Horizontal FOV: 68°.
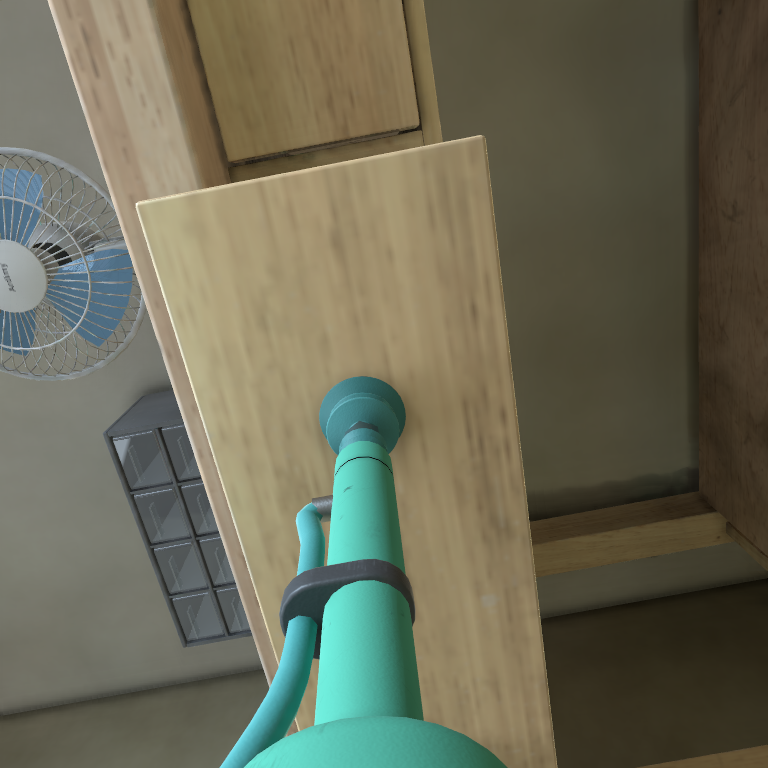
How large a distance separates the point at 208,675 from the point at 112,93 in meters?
1.192

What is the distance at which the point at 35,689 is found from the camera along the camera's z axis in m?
1.174

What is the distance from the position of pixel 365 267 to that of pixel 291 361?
0.044m

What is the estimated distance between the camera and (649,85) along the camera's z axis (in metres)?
0.861

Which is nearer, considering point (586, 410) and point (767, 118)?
point (767, 118)

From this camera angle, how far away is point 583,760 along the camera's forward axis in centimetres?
88.6

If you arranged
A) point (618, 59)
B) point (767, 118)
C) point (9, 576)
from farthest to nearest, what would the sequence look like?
point (9, 576)
point (618, 59)
point (767, 118)

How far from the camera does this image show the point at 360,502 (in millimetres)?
142

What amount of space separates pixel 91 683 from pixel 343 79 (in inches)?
50.94

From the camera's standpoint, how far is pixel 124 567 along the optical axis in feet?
3.578

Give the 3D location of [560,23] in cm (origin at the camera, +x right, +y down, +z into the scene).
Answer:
(25.6, -52.3, 82.9)

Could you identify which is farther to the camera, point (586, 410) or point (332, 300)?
point (586, 410)

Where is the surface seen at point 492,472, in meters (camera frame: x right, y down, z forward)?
(0.043, 0.035, 0.228)

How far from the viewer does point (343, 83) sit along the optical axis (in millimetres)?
335

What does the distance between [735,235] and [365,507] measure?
0.854 metres

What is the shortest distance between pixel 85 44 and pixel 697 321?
986mm

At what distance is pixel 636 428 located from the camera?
1.044 metres

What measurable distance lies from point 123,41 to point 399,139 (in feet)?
0.524

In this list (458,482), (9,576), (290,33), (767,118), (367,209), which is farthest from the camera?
(9,576)

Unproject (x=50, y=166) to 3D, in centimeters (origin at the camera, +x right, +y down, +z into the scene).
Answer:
(-50.2, -32.8, 86.0)

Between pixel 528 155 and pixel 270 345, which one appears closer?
pixel 270 345

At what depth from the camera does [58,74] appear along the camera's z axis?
32.35 inches

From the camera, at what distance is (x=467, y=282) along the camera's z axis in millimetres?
203
